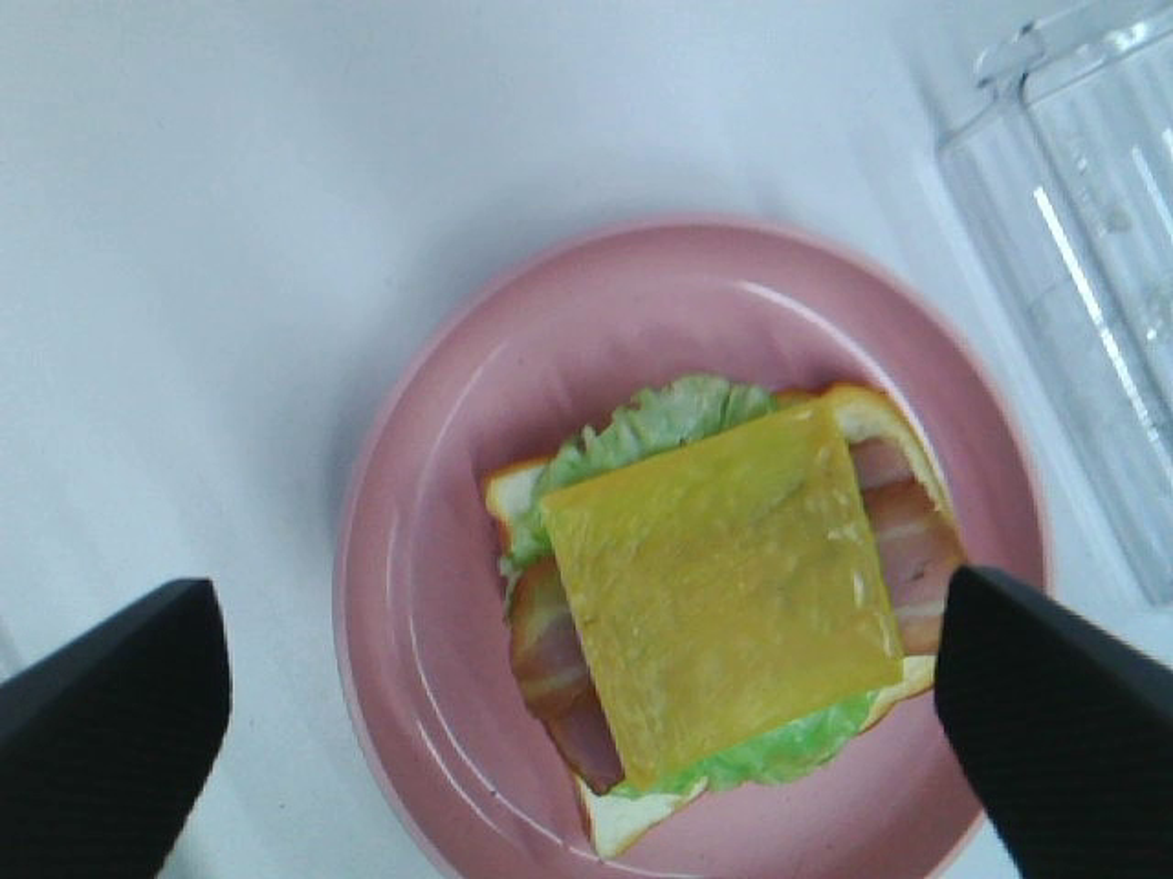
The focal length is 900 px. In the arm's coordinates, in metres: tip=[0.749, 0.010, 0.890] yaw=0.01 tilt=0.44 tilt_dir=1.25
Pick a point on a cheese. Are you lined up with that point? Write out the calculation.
Cheese: at (719, 563)
Spot straight below the gripper: (500, 537)
Error right in the image ≈ 0.060 m
Error up in the image ≈ -0.007 m
Image right, in the arm's axes = (cos(yaw), sin(yaw)) = (cos(0.01), sin(0.01)) = (1.000, 0.010)
Image up, in the arm's axes = (-sin(yaw), cos(yaw)) = (-0.010, 1.000)
Move = error right * image right + error up * image up = 0.060 * (1.000, 0.010) + (-0.007) * (-0.010, 1.000) = (0.060, -0.006) m
Target = tip + move = (0.749, 0.010) + (0.060, -0.006) = (0.809, 0.004) m
Length of the move = sqrt(0.060^2 + (-0.006)^2) = 0.060 m
Lined up (within 0.02 m)? 0.060 >= 0.02, so no
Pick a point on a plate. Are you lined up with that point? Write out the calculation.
Plate: at (633, 306)
Spot straight below the gripper: (500, 537)
Error right in the image ≈ 0.041 m
Error up in the image ≈ 0.069 m
Image right, in the arm's axes = (cos(yaw), sin(yaw)) = (cos(0.01), sin(0.01)) = (1.000, 0.010)
Image up, in the arm's axes = (-sin(yaw), cos(yaw)) = (-0.010, 1.000)
Move = error right * image right + error up * image up = 0.041 * (1.000, 0.010) + 0.069 * (-0.010, 1.000) = (0.040, 0.069) m
Target = tip + move = (0.749, 0.010) + (0.040, 0.069) = (0.789, 0.079) m
Length of the move = sqrt(0.040^2 + 0.069^2) = 0.080 m
Lined up (within 0.02 m)? 0.080 >= 0.02, so no
